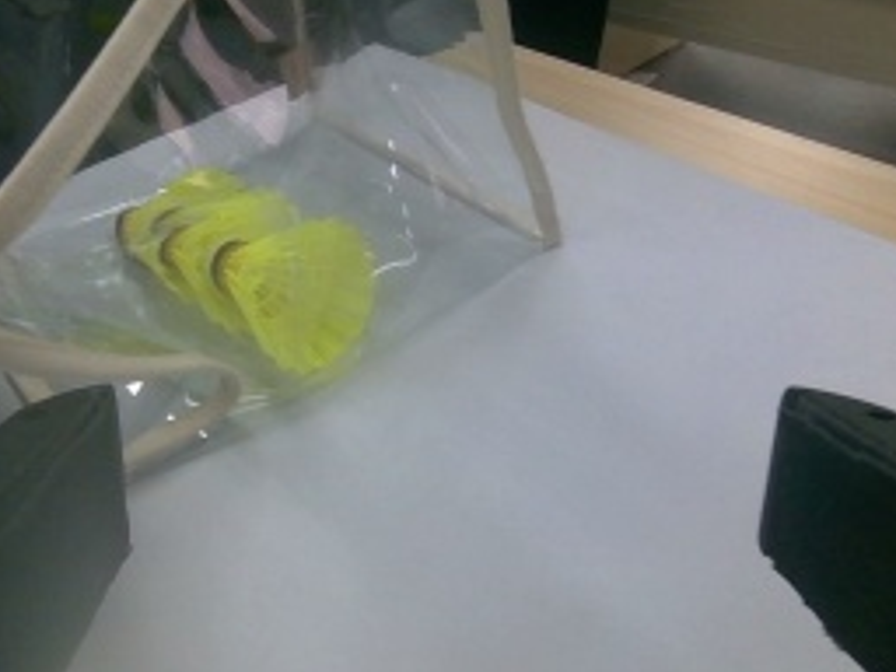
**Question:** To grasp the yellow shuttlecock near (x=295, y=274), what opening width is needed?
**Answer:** 6.1 centimetres

